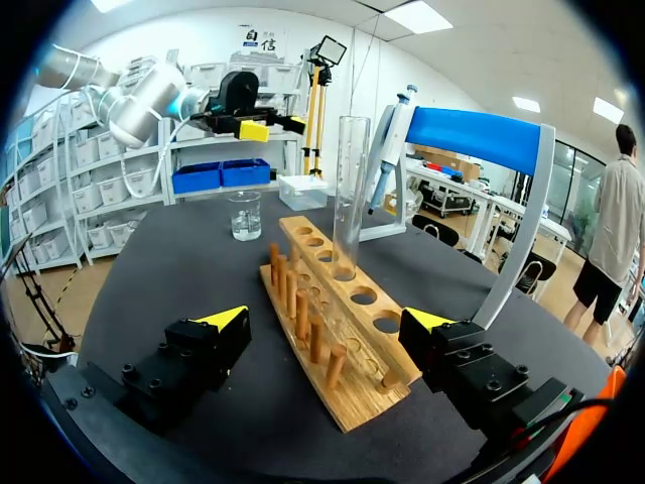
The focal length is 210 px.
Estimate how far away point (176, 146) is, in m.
1.25
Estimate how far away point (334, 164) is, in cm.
257.9
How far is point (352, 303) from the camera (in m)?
0.15
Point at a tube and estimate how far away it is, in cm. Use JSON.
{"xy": [355, 128], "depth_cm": 11.8}
